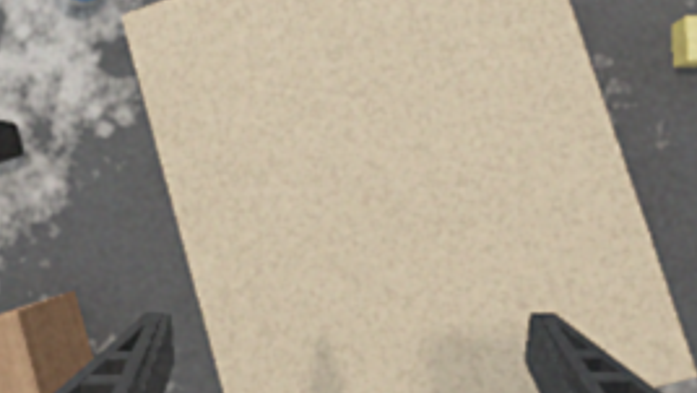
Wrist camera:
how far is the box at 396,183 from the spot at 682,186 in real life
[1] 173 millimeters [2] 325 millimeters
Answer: 1
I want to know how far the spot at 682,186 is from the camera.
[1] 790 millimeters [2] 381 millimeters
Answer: 2
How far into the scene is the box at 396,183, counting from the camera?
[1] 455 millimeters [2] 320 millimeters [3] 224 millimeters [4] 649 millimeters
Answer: 2
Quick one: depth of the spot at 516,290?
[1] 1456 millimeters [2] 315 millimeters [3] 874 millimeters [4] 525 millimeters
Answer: 2
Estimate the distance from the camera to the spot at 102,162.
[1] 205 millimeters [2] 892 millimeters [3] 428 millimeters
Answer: 3
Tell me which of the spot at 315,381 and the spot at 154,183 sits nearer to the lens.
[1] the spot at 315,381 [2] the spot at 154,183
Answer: 1
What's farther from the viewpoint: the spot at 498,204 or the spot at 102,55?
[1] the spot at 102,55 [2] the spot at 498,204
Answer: 1
